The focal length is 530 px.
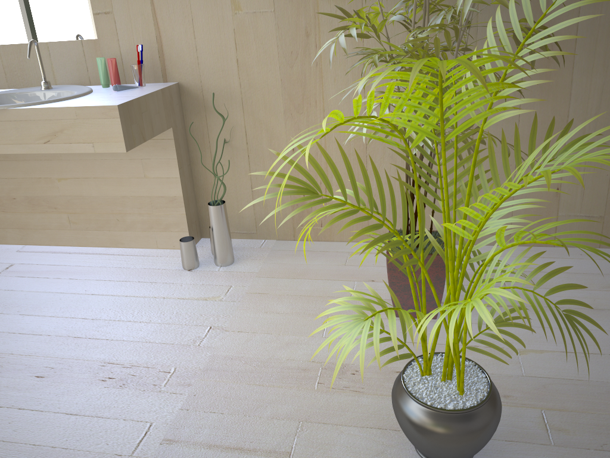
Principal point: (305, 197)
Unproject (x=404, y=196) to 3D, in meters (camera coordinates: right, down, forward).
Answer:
(0.21, 0.00, 1.11)

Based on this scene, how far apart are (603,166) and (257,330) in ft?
5.04

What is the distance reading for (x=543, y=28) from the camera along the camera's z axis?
1.36m

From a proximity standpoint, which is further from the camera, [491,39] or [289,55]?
[289,55]

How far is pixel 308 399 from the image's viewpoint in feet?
5.01

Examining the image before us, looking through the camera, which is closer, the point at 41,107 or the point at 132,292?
the point at 41,107

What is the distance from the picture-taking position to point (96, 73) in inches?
96.2

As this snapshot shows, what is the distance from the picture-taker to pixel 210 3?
2.23 meters

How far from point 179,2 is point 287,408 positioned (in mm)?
1690

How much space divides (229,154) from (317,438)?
4.62 ft

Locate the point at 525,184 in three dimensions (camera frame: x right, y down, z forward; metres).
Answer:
(0.34, -0.02, 0.81)

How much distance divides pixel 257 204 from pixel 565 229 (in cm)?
138

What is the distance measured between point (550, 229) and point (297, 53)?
52.3 inches

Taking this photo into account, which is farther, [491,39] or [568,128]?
[568,128]

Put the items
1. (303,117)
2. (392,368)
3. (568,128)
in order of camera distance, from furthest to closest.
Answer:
1. (303,117)
2. (392,368)
3. (568,128)

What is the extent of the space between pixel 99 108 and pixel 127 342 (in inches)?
33.1

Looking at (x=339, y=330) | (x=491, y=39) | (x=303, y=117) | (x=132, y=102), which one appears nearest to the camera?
(x=491, y=39)

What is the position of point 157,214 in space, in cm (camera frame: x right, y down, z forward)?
(-70, 8, 249)

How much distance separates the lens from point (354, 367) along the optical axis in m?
1.65

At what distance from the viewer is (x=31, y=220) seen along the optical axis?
2.65 m

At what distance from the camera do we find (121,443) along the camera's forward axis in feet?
4.65

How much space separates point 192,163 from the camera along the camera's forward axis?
2.51 metres

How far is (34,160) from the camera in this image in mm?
2522
